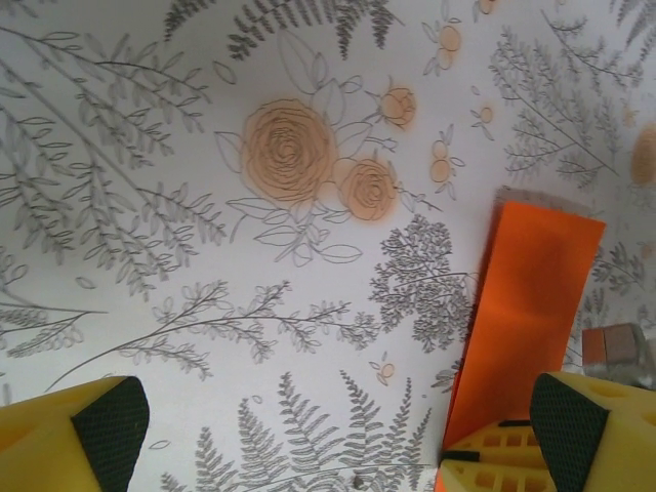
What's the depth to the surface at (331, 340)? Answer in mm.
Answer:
approximately 180 mm
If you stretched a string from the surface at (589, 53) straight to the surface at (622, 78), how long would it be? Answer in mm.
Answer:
approximately 44 mm
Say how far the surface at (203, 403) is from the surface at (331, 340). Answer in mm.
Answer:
approximately 59 mm
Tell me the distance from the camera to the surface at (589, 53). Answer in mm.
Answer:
approximately 243 mm
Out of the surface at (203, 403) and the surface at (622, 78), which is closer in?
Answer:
the surface at (203, 403)
